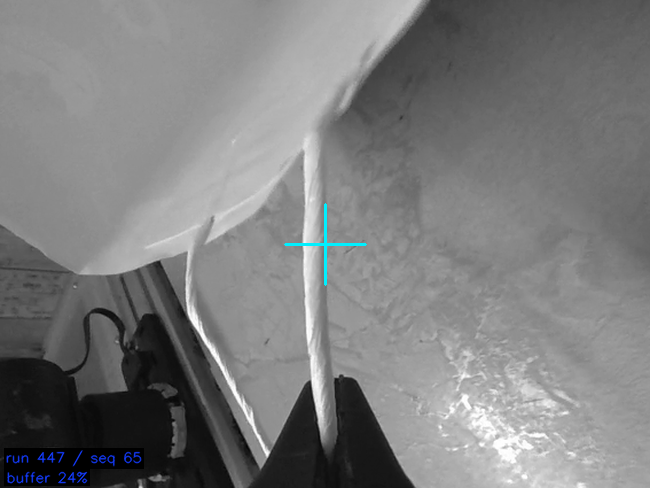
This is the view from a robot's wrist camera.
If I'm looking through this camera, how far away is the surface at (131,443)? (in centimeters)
29.0

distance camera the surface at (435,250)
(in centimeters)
21.0

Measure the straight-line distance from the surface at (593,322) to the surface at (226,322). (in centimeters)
23.3

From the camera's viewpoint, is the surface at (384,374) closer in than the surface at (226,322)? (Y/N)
Y

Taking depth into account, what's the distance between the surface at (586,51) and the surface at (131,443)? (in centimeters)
32.9

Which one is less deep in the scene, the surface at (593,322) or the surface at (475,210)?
surface at (593,322)

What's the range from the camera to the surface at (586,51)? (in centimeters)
17.5

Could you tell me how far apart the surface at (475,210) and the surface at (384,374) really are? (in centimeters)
8.9

